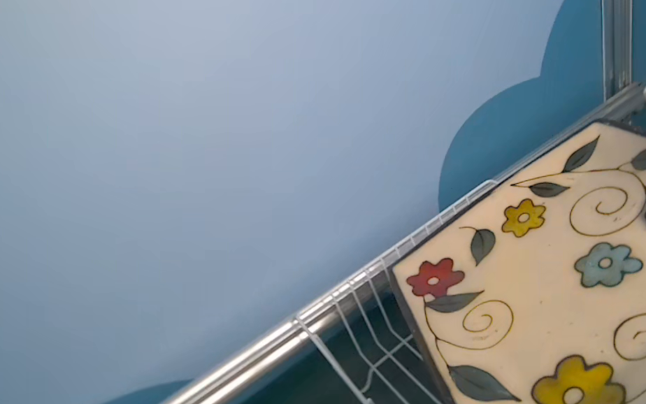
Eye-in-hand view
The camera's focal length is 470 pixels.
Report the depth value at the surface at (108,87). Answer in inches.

19 inches

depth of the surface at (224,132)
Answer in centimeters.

54 centimeters

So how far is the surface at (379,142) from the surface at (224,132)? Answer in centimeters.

20 centimeters

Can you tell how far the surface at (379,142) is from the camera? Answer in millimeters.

632 millimeters

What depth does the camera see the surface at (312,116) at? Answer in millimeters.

581 millimeters

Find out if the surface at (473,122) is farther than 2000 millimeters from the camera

no

